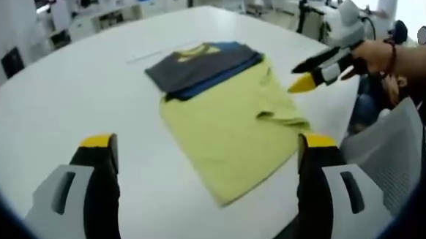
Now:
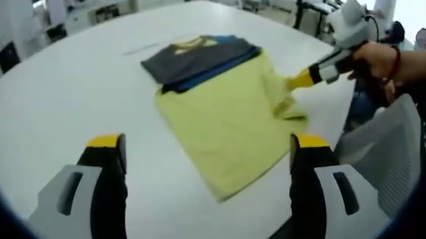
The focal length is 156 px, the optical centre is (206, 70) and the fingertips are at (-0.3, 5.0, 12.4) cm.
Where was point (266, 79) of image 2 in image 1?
[267, 85]
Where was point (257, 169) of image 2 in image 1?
[258, 174]
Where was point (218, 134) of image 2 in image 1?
[220, 142]
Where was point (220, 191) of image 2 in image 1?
[221, 196]
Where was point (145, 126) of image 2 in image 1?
[148, 133]
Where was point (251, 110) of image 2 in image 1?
[253, 117]
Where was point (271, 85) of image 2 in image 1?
[272, 92]
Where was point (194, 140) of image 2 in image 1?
[196, 148]
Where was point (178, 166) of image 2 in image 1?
[180, 172]
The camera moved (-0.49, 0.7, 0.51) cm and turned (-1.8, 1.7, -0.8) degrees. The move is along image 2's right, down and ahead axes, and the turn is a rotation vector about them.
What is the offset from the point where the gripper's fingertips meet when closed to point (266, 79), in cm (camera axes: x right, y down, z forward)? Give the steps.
Same point in image 1: (267, 85)
Lens distortion: small
Without the rotation = (267, 85) rotated by (1.8, -1.7, 0.8) degrees = (261, 81)
Disparity in x = 261 − 266 = -5 px, too small to triangulate
Depth by eye ≈ 33.6 cm
Right of the camera ≈ 13.5 cm
Down from the camera ≈ 2.1 cm
From the fingertips = (right, down, depth) − fingertips = (13.5, 2.1, 33.6) − (-0.3, 5.0, 12.4) = (13.8, -2.9, 21.2) cm
If I closed now, would that point be between the fingertips? no
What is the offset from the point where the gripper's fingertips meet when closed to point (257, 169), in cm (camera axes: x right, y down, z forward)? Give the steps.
Same point in image 1: (258, 174)
Lens distortion: too large to triangulate
Depth by eye ≈ 18.1 cm
Right of the camera ≈ 7.2 cm
Down from the camera ≈ 14.2 cm
From the fingertips = (right, down, depth) − fingertips = (7.2, 14.2, 18.1) − (-0.3, 5.0, 12.4) = (7.5, 9.2, 5.7) cm
If I closed now, would that point be between the fingertips? no
